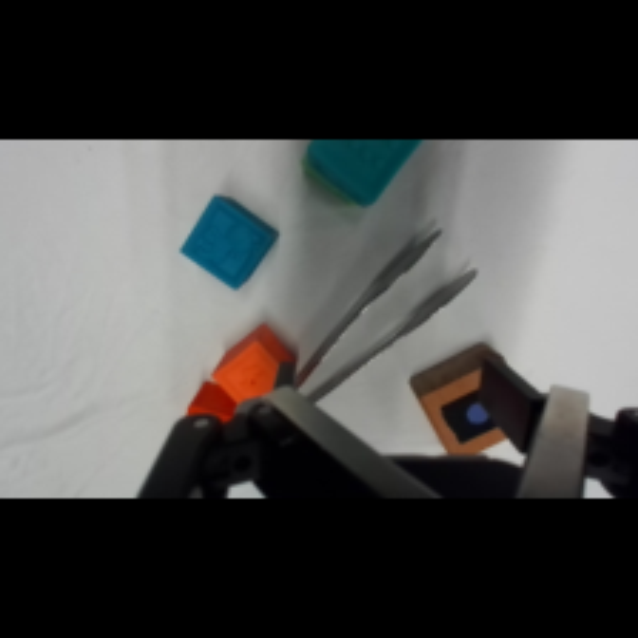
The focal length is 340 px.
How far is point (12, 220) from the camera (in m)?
0.320
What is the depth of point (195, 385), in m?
0.366
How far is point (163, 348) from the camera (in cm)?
35.4
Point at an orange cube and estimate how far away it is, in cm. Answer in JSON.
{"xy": [257, 363], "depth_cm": 30.9}
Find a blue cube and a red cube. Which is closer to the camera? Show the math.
Blue cube: at (229, 240), depth: about 28.0 cm
Red cube: at (206, 403), depth: about 32.8 cm
Comparison: 28.0 < 32.8
Closer to the camera: blue cube
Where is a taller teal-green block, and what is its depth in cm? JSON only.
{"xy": [360, 163], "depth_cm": 21.5}
